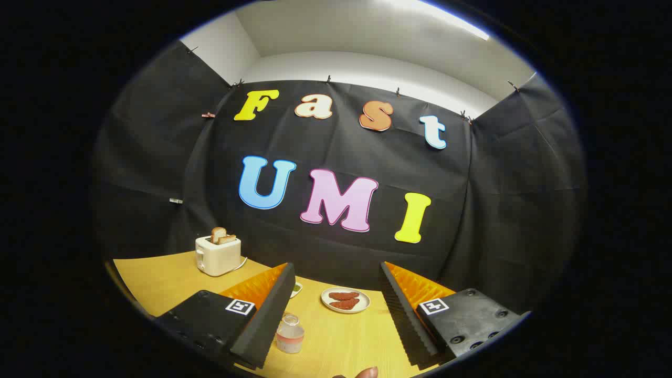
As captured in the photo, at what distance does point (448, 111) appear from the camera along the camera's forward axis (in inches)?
34.77

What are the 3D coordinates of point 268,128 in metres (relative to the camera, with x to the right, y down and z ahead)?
(-0.435, -0.458, 0.891)

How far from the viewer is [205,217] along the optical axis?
0.837 meters

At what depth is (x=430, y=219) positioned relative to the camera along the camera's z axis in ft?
2.594

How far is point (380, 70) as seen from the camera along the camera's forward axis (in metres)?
0.978

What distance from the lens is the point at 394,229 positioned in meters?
0.791

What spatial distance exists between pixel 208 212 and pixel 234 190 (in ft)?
0.945

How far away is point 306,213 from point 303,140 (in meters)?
0.444

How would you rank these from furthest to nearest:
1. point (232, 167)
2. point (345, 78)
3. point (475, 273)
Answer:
point (345, 78) > point (232, 167) > point (475, 273)

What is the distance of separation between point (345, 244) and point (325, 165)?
17.97 inches

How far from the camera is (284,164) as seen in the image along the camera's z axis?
84.9 centimetres

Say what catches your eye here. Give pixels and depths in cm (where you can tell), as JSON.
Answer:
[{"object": "bottle", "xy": [290, 333]}, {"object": "cream toaster", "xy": [218, 255], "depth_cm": 50.3}, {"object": "table", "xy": [157, 277]}, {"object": "white plate", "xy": [346, 301], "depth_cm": 55.6}]

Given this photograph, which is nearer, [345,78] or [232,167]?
[232,167]

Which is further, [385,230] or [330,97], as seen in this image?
[330,97]

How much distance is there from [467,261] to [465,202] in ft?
1.252

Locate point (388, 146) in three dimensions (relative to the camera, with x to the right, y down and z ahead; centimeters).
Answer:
(24.7, -29.6, 85.1)

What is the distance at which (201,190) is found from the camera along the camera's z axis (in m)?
0.863

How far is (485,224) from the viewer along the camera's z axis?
2.119 ft
